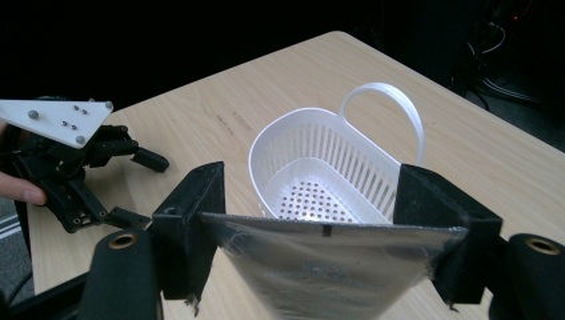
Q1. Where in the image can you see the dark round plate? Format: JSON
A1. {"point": null}

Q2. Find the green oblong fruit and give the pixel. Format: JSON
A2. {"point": null}

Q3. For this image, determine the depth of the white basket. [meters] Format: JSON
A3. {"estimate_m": 0.350}

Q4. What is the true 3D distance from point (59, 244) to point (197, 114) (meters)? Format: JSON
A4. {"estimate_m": 0.240}

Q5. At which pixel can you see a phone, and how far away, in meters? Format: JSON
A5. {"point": null, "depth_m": null}

